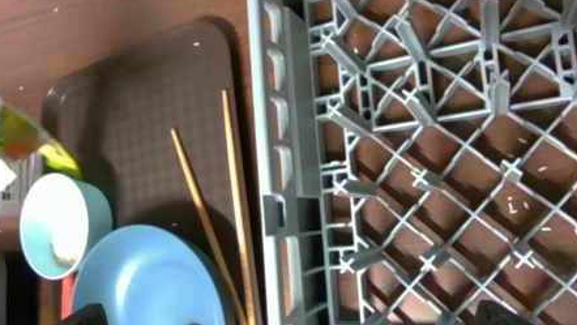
Measured from the camera, the spot at pixel (33, 176) is 53.8 centimeters away.
The spot at pixel (406, 133) has a depth from the camera of 35.6 centimeters.
The Euclidean distance from the spot at pixel (392, 7) to the spot at pixel (363, 111) measures 9.5 centimeters.
The z-distance from the camera to the spot at pixel (242, 129) is 43.6 centimeters.
The camera sees the spot at pixel (363, 111) at a depth of 36.7 centimeters.
The spot at pixel (392, 7) is at a depth of 37.3 centimeters.
Looking through the camera, the spot at pixel (496, 273) is about 30.4 centimeters away.
Measured from the camera, the spot at pixel (206, 89) is 45.8 centimeters away.
